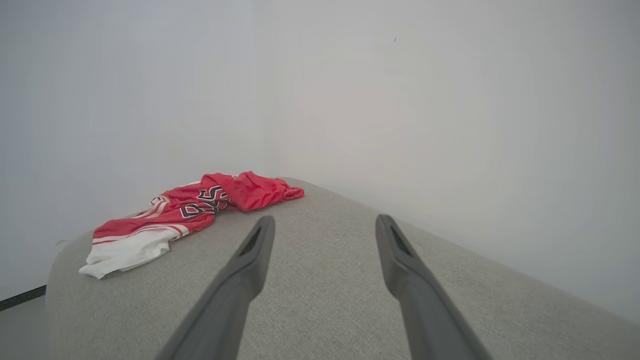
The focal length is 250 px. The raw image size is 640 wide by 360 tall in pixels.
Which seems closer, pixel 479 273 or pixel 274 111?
pixel 479 273

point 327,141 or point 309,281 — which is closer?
point 309,281

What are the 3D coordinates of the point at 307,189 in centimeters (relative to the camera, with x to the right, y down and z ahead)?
(-3.4, -2.4, 61.0)

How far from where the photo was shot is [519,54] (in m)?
0.41

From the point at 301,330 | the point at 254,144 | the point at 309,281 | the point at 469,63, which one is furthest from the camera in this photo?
the point at 254,144

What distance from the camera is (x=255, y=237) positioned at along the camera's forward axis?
3.75 inches

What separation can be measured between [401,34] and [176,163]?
81.3 centimetres

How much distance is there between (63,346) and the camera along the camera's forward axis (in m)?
0.25

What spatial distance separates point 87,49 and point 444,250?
995 mm

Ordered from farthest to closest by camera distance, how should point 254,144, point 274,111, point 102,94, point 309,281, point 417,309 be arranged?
point 254,144 > point 274,111 > point 102,94 > point 309,281 > point 417,309

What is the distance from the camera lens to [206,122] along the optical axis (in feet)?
2.99

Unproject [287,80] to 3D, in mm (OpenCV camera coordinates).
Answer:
(-113, -402, 831)

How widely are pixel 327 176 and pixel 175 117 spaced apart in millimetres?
558

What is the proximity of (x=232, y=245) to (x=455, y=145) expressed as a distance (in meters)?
0.48

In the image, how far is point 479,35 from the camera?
44.6 cm

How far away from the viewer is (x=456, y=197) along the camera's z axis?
54.6 cm

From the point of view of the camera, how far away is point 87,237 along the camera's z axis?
1.417 ft

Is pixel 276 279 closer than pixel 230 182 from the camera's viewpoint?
Yes

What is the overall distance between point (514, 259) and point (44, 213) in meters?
1.21

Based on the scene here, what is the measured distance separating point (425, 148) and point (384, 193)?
0.16m

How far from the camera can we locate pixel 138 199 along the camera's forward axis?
2.738 feet

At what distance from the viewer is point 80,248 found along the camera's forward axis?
1.322 feet

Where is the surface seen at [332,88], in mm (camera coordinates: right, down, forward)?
(32, -318, 705)
